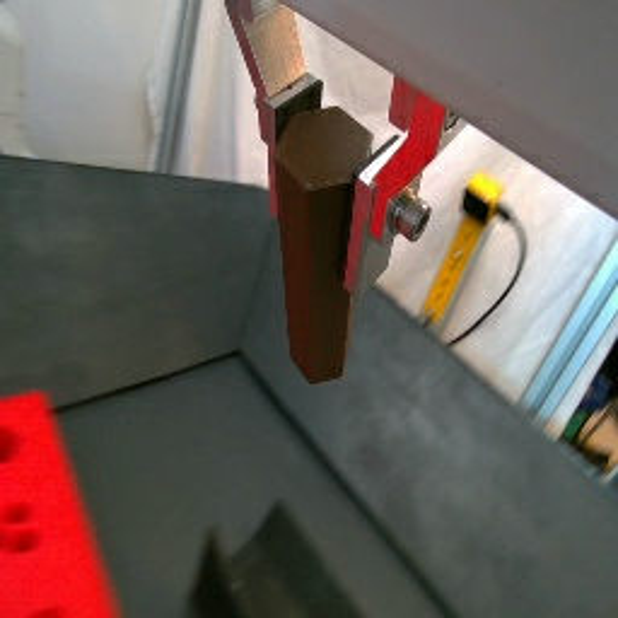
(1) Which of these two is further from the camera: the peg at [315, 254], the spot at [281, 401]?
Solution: the spot at [281, 401]
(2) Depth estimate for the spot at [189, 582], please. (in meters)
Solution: 0.344 meters
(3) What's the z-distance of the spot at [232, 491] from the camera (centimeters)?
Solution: 43.0 centimeters
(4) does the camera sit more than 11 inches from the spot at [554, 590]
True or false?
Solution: true
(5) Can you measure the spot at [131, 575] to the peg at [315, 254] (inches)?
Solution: 12.4 inches
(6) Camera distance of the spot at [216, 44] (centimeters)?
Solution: 91.9 centimeters
